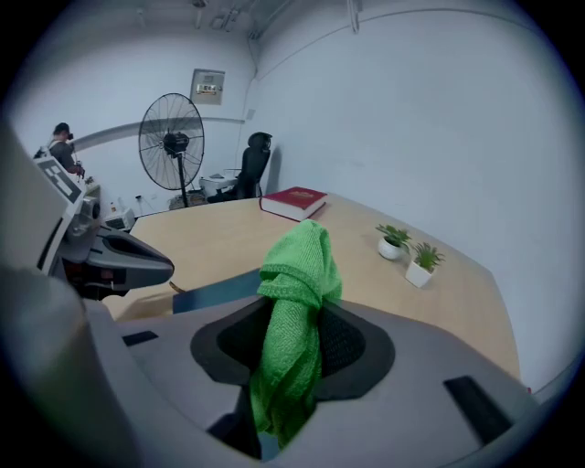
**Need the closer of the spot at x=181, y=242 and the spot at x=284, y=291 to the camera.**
spot at x=284, y=291

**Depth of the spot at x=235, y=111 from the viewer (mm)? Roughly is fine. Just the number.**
1669

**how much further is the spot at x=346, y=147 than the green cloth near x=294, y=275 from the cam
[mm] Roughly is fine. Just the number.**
716

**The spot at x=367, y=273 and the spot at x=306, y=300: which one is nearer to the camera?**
spot at x=306, y=300

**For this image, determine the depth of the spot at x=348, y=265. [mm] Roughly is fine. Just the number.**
278

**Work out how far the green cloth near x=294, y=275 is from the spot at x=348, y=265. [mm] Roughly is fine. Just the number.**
229

